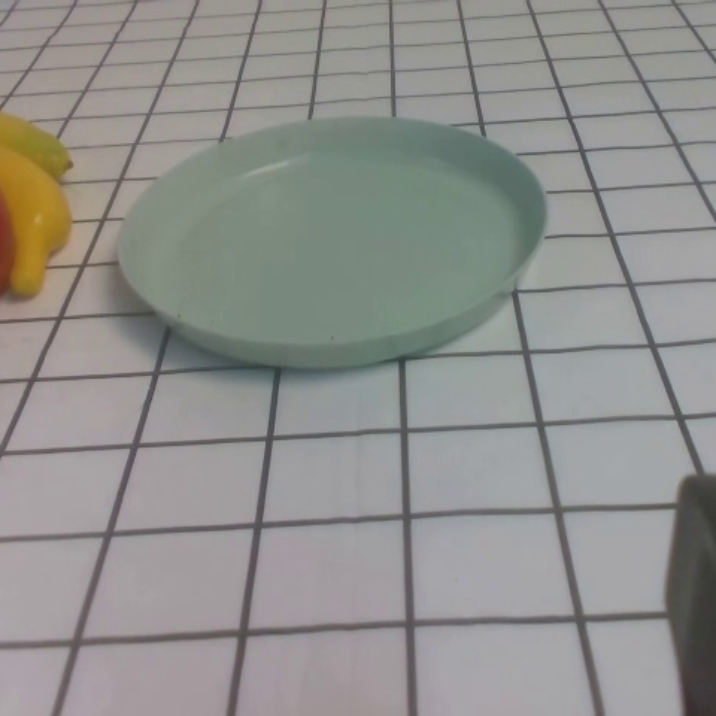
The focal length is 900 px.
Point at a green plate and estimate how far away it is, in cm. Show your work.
Location: (330, 240)
Edges: (118, 243), (540, 243)
Span in the image = 540 - 118 = 422 px
Real span: about 18.2 cm
Depth = focal length * real span / span in the image = 900 * 18.2 / 422 = 38.8 cm
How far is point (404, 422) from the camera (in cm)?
32.4
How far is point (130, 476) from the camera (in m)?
0.310
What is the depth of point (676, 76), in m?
0.540
